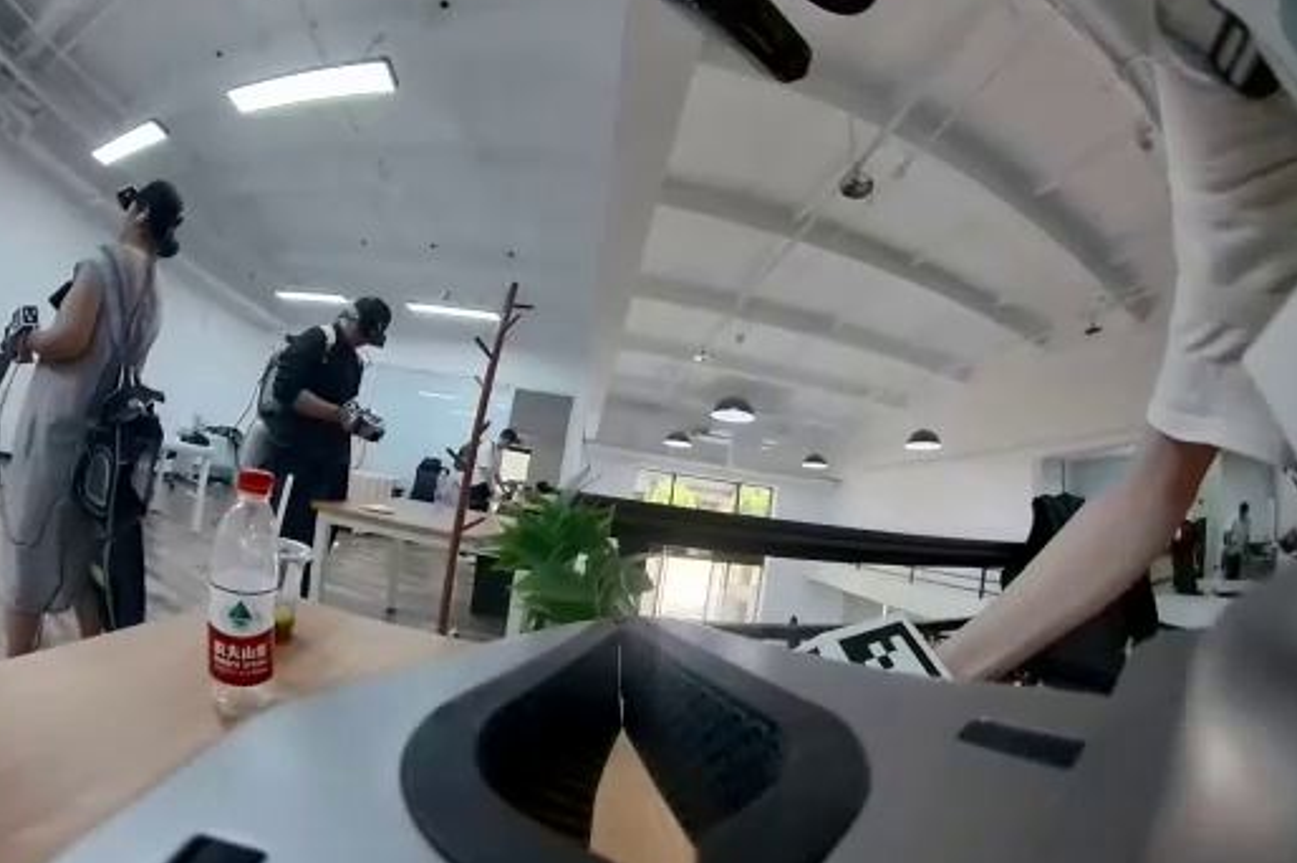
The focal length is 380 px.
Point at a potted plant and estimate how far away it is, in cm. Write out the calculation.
Pixel: (556, 546)
Edges: (514, 588), (611, 540)
Span in pixels = sqrt((611 - 514)^2 + (588 - 540)^2) = 108 px
Real span ≈ 12.6 cm
Distance = focal length * real span / span in pixels = 380 * 12.6 / 108 = 44.3 cm
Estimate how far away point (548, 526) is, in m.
0.419
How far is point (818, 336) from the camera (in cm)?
488.0
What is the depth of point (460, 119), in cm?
252.4
